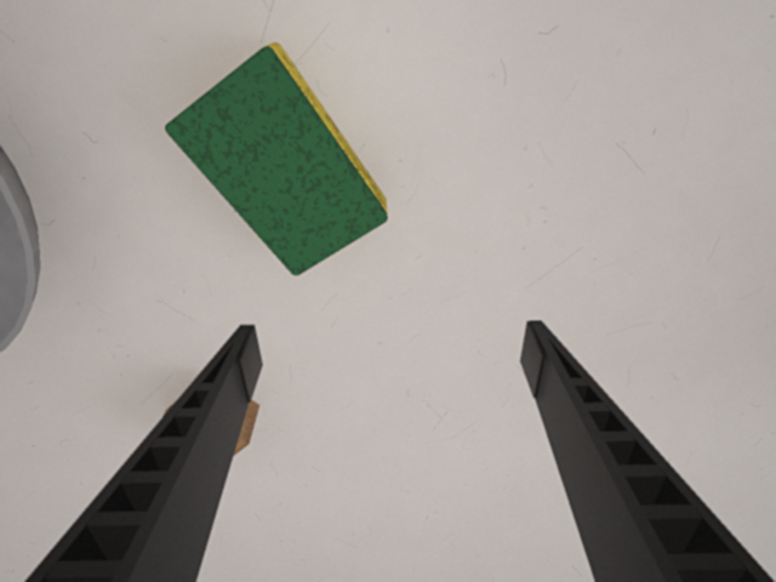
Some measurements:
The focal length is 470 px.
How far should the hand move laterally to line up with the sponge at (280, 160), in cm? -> The lateral offset of the sponge at (280, 160) from the gripper fingertips is 4.6 centimeters to the left.
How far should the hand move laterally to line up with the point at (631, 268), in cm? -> The lateral offset of the point at (631, 268) from the gripper fingertips is 13.6 centimeters to the right.
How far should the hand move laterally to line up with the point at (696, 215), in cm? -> The lateral offset of the point at (696, 215) from the gripper fingertips is 16.3 centimeters to the right.
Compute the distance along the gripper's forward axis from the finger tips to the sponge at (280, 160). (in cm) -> Along the gripper's pointing direction, the sponge at (280, 160) lies ahead of the fingertips by 9.7 centimeters.
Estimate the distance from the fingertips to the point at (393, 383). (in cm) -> Distance from the claw tips to the point at (393, 383) is estimated at 18.0 centimeters.
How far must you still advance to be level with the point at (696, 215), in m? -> For the fingertips to be even with the point at (696, 215), the arm must advance 0.127 meters.
